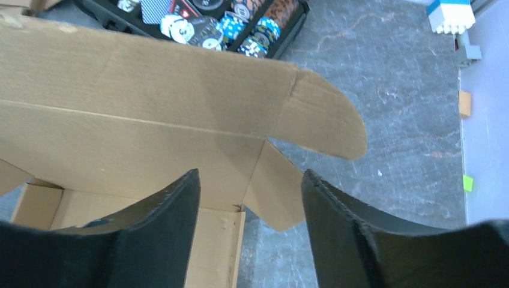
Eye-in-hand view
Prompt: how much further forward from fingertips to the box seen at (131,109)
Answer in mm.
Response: 28 millimeters

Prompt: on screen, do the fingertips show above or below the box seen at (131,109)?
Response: below

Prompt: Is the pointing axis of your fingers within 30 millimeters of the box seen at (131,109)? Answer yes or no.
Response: no

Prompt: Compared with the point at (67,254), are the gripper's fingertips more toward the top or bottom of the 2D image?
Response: top

